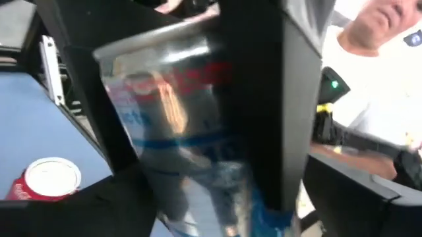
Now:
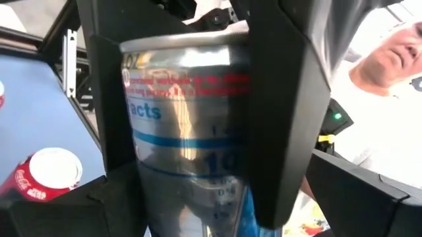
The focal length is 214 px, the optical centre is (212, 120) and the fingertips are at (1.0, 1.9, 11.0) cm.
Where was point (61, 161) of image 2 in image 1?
[58, 170]
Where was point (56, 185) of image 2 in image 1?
[56, 194]
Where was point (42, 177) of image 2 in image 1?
[41, 188]
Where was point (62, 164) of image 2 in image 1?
[59, 172]
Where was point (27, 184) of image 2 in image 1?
[27, 196]
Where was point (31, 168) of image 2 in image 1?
[27, 181]
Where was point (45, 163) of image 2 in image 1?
[41, 174]
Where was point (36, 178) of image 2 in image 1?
[35, 189]
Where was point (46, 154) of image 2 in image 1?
[41, 165]
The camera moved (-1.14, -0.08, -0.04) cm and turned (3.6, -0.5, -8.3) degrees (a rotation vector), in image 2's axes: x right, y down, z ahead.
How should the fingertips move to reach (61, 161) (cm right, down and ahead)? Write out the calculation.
Match in image 1: (58, 170)
Lens distortion: small
Corrected for the turn = (58, 170) rotated by (-3.6, 0.5, 8.3) degrees = (52, 161)
Shift in x = 52 − 61 = -9 px, too small to triangulate
Depth by eye ≈ 26.2 cm
Right of the camera ≈ -18.7 cm
Down from the camera ≈ 5.1 cm
Offset = (right, down, depth) − fingertips = (-18.7, 5.1, 26.2) − (1.0, 1.9, 11.0) = (-19.7, 3.2, 15.2) cm
Between the fingers? no
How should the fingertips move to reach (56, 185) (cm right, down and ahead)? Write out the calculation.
Match in image 1: (56, 194)
Lens distortion: small
Corrected for the turn = (56, 194) rotated by (-3.6, 0.5, 8.3) degrees = (46, 185)
Shift in x = 46 − 56 = -10 px
Pixels from centre = 46 − 212 = -166 px
Depth = (focal length × move right − pixels from centre × move ahead) / shift = (214 × (-1.14) − (-166) × (-0.04)) / (-10) = (-243.96 − 6.64) / (-10) = -250.6 / (-10) = 25.1 cm
Right of the camera ≈ -18.6 cm
Down from the camera ≈ 7.8 cm
Offset = (right, down, depth) − fingertips = (-18.6, 7.8, 25.1) − (1.0, 1.9, 11.0) = (-19.6, 5.9, 14.1) cm
Between the fingers? no
